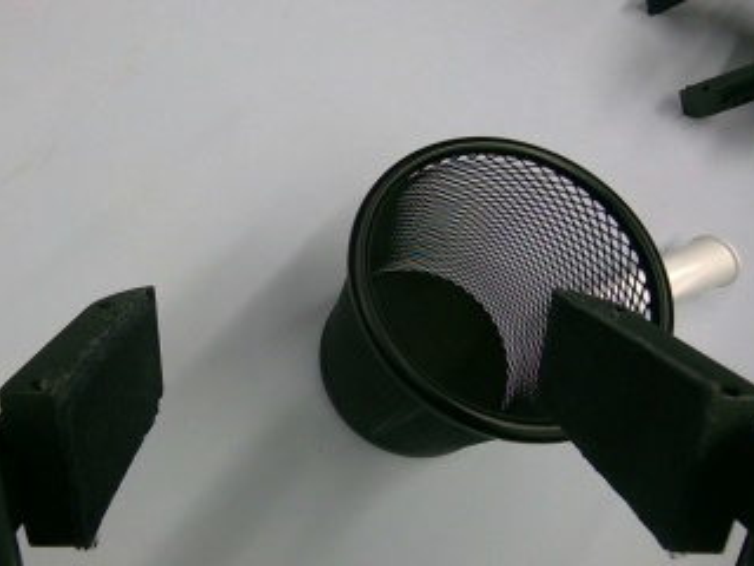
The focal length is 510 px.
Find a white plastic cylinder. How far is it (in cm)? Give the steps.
Pixel: (703, 262)
Edge pixels: (692, 239), (710, 287)
Size in pixels = sqrt((710 - 692)**2 + (287 - 239)**2) = 51 px
True size ~ 2.5 cm
Distance from the camera = focal length * true size / size in pixels = 510 * 2.5 / 51 = 25.0 cm
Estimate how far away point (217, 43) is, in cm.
29.8
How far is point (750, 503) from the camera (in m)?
0.06
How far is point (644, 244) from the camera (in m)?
0.15
